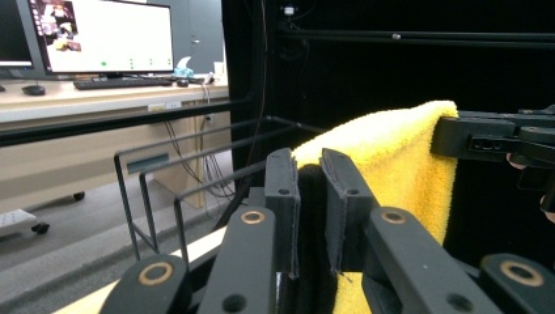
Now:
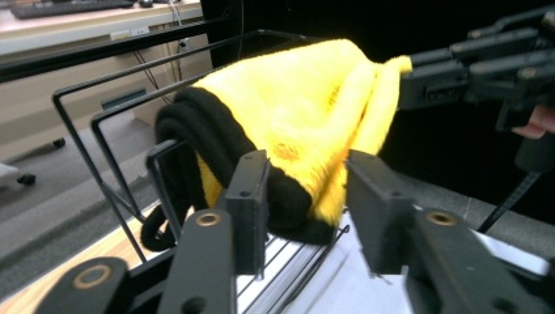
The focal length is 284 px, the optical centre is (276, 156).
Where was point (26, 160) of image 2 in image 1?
[45, 209]
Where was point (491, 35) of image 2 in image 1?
moved
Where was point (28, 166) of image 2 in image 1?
[44, 216]
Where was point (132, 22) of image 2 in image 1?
[168, 97]
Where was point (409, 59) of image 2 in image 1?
moved
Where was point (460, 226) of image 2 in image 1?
on the gripper
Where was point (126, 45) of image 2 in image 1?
[160, 116]
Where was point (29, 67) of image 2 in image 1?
[78, 128]
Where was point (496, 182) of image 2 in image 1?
hidden
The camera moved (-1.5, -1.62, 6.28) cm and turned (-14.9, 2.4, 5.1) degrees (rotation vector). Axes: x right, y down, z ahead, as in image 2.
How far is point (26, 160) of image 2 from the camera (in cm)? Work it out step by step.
In image 1: (45, 209)
Lens distortion: small
Without the rotation = (45, 209) rotated by (14.9, -2.4, -5.1) degrees = (33, 156)
Shift in x = 33 - 26 = 7 px, too small to triangulate
Depth by eye: about 157.9 cm
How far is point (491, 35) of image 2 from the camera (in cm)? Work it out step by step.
In image 1: it moved, so can't triangulate
Depth by eye: about 18.4 cm
